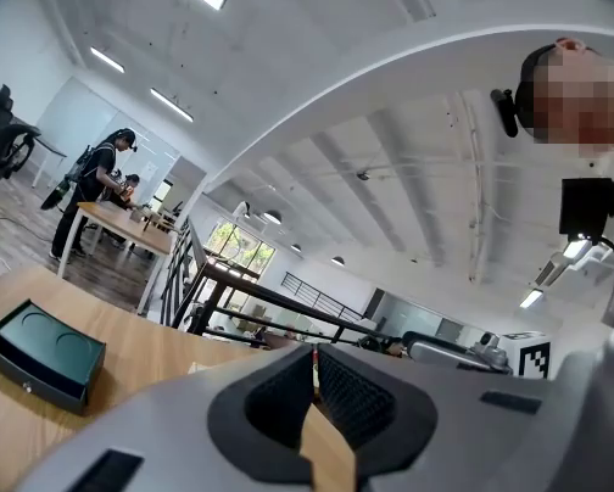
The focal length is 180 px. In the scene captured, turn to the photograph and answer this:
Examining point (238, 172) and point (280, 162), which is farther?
point (280, 162)

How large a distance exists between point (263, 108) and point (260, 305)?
7.30 metres

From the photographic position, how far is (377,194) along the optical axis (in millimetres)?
3989

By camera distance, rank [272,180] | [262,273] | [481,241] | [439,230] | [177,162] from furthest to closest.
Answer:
[262,273] → [272,180] → [177,162] → [439,230] → [481,241]

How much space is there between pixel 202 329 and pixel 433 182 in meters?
3.60

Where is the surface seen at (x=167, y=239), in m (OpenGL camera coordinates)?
(-1.726, 0.091, -1.975)

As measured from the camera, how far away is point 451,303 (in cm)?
435.0

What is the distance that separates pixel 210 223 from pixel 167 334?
6.65m

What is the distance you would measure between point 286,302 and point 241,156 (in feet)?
6.60

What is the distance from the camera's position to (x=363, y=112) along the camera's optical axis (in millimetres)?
875

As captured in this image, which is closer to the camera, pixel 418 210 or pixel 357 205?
pixel 418 210

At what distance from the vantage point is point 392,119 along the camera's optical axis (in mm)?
2156

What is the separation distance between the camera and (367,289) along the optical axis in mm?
6343

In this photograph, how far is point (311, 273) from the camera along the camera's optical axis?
23.294 ft

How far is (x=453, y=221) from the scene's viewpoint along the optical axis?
9.991 feet

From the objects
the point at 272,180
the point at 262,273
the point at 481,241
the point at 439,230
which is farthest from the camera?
the point at 262,273

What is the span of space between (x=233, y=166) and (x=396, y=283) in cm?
558.1

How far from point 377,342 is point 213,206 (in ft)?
22.21

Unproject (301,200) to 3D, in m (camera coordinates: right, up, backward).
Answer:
(-0.180, 1.491, -5.887)

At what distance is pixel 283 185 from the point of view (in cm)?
555.0

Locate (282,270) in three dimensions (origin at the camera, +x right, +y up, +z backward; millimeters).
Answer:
(-973, -973, -7067)

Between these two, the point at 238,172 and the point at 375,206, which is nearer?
the point at 238,172

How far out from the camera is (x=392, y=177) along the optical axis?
2969 millimetres
